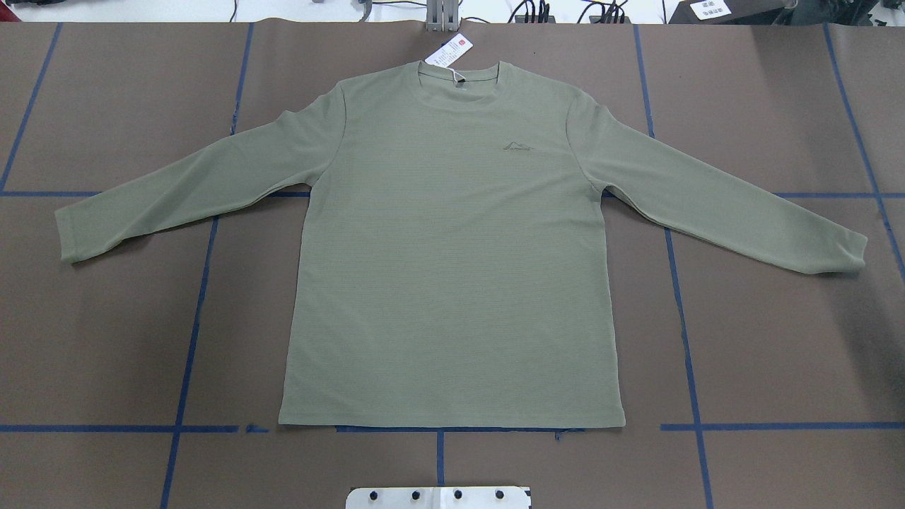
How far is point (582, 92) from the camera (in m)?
0.97
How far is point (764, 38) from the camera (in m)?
1.03
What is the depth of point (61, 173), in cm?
90.1
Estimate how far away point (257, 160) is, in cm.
91.9
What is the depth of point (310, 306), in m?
0.82
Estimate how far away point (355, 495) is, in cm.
71.2
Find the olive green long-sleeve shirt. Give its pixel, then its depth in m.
(453, 265), 0.852 m
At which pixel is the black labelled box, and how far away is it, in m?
(697, 12), 1.110 m
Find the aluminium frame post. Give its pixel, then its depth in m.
(442, 15), 0.987 m
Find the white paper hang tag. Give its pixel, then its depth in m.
(451, 50), 1.012 m
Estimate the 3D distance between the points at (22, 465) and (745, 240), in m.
1.21
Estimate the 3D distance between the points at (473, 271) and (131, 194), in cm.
62.8
